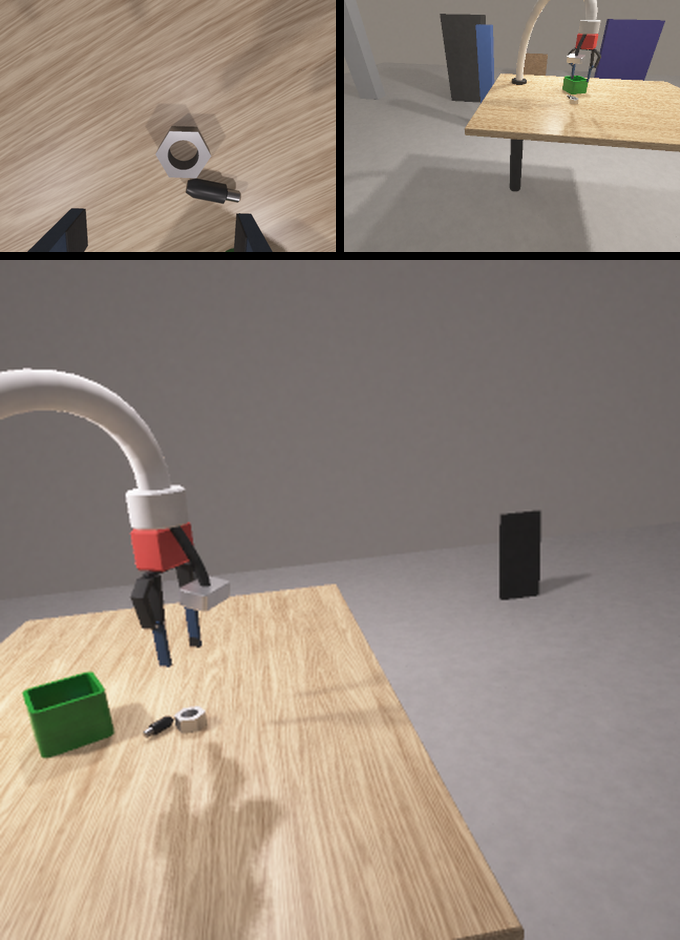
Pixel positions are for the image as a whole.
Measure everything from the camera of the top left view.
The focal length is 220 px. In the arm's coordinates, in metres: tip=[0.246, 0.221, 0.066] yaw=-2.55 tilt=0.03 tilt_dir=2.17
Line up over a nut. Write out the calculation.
Nut: at (183, 166)
Spot straight below the gripper: (175, 150)
Offset right in the picture ≈ 0.008 m
Offset up in the picture ≈ -0.009 m
Picture right, in the arm's axes = (cos(yaw), sin(yaw)) = (cos(-2.55), sin(-2.55)) = (-0.830, -0.558)
Picture up, in the arm's axes = (-sin(yaw), cos(yaw)) = (0.558, -0.830)
Move = offset right · picture right + offset up · picture up = 0.008 · (-0.830, -0.558) + (-0.009) · (0.558, -0.830) = (-0.012, 0.003) m
Target = tip + move = (0.246, 0.221) + (-0.012, 0.003) = (0.234, 0.224) m
Length of the move = √((-0.012)² + 0.003²) = 0.012 m
Lined up before the move (within 0.02 m)? 0.012 < 0.02, so yes
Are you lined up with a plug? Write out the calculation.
Plug: at (211, 191)
Spot straight below the gripper: (175, 150)
Offset right in the picture ≈ 0.032 m
Offset up in the picture ≈ -0.029 m
Picture right, in the arm's axes = (cos(yaw), sin(yaw)) = (cos(-2.55), sin(-2.55)) = (-0.830, -0.558)
Picture up, in the arm's axes = (-sin(yaw), cos(yaw)) = (0.558, -0.830)
Move = offset right · picture right + offset up · picture up = 0.032 · (-0.830, -0.558) + (-0.029) · (0.558, -0.830) = (-0.043, 0.006) m
Target = tip + move = (0.246, 0.221) + (-0.043, 0.006) = (0.203, 0.227) m
Length of the move = √((-0.043)² + 0.006²) = 0.043 m
Lined up (within 0.02 m)? 0.043 ≥ 0.02, so no
